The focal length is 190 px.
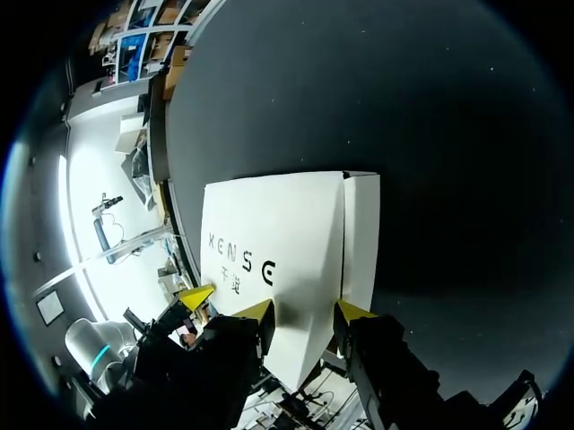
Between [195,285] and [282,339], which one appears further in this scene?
[195,285]

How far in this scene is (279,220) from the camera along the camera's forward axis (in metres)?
0.12

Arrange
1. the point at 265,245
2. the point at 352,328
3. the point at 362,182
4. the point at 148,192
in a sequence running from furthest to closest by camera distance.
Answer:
the point at 148,192 → the point at 265,245 → the point at 362,182 → the point at 352,328

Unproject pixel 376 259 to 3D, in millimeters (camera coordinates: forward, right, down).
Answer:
(123, 53, 21)

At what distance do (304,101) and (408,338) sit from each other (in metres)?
0.22

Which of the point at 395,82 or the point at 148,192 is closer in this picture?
the point at 395,82

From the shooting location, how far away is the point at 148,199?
2148mm

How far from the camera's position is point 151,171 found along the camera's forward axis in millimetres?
1940

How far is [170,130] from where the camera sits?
1.694 feet

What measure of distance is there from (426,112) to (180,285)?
10.842 feet

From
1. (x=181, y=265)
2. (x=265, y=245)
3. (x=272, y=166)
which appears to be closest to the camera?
(x=265, y=245)

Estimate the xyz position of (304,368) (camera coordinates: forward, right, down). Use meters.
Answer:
(0.103, 0.003, 0.095)

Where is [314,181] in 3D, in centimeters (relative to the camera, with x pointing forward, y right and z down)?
(10.1, 0.8, -2.6)

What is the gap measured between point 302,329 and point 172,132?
72.5 centimetres

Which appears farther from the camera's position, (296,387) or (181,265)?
(181,265)

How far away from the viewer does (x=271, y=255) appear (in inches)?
4.84

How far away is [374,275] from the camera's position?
0.13m

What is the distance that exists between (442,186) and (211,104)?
335 mm

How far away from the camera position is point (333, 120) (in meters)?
0.12

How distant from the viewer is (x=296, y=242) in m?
0.11

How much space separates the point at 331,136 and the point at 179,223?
4.431ft

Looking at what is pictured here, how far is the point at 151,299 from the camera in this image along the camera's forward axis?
226.3cm
